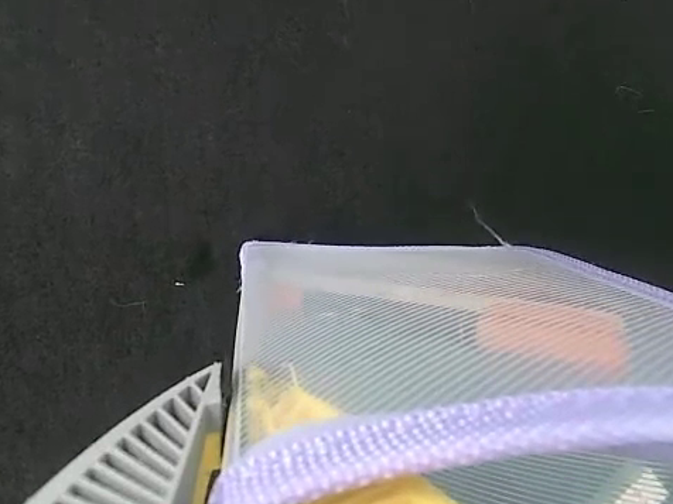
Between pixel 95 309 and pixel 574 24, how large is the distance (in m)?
0.26

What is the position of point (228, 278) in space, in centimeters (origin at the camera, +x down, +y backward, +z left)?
(1.2, -28.0, 4.8)

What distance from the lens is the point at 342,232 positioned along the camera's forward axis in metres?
0.29

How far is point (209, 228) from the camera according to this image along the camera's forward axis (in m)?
0.28

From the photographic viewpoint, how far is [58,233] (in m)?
0.28

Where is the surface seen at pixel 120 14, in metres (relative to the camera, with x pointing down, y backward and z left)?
(-0.109, -0.298, 0.099)

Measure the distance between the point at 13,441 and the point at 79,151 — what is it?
0.13m

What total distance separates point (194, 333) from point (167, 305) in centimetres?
1.7

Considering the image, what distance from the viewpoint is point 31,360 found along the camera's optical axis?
0.27m

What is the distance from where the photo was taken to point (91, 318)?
0.28 meters

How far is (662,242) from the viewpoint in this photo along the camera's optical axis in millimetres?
301

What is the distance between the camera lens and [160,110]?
293mm

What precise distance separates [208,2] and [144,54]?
3.8cm

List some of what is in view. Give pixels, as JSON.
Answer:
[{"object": "mesh pouch", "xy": [457, 319]}]

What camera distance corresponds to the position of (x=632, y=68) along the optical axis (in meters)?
0.31
